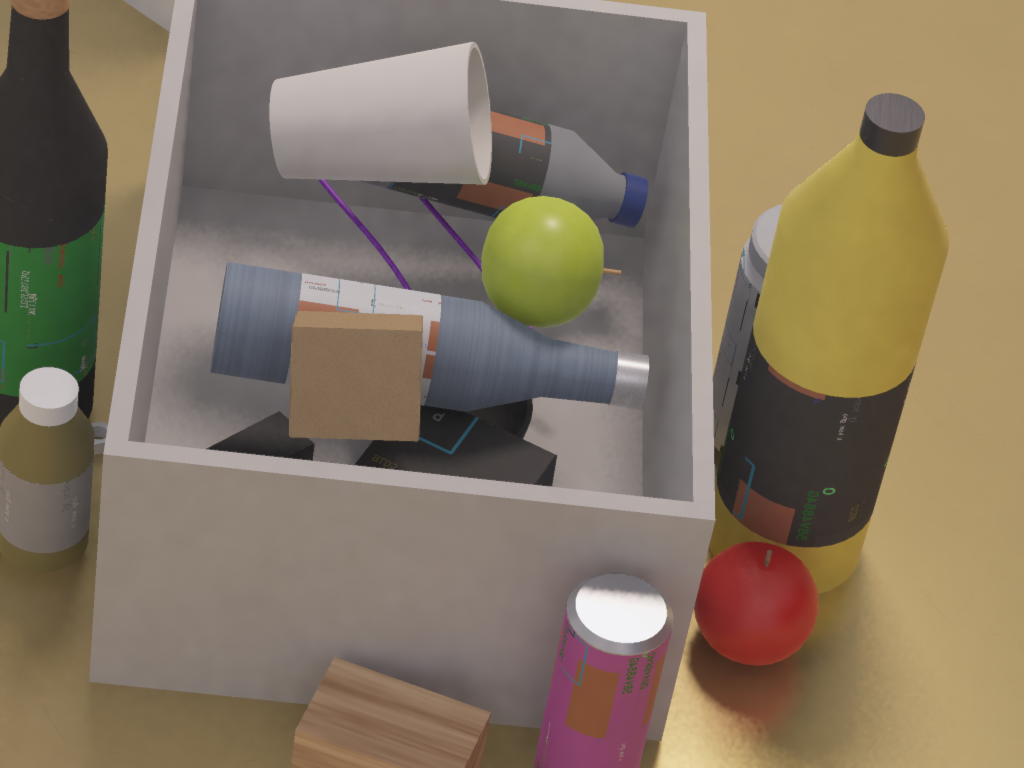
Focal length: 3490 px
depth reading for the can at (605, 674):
1.70 meters
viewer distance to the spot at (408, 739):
1.75 meters
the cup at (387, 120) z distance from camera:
1.87 meters
